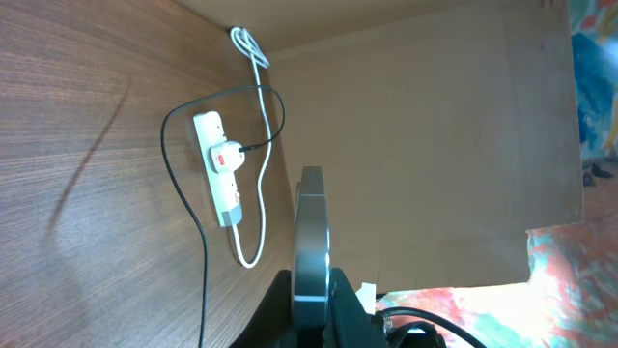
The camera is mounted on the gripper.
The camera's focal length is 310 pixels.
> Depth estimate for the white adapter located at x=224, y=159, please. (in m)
0.511 meters
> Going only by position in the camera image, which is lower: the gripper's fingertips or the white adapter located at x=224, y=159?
The gripper's fingertips
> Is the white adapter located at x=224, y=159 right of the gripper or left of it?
Left
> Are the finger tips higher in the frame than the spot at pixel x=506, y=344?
Yes
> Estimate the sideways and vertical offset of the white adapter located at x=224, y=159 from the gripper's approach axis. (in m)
0.139 meters to the left; 0.130 meters down
